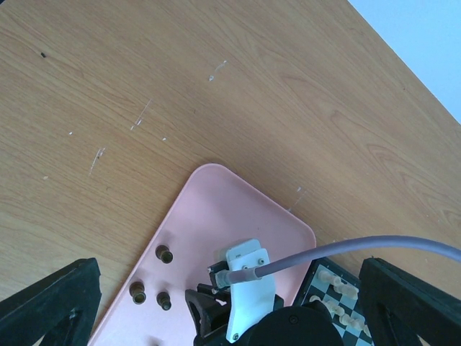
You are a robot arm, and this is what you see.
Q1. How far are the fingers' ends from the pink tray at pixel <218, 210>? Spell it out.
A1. twenty-eight centimetres

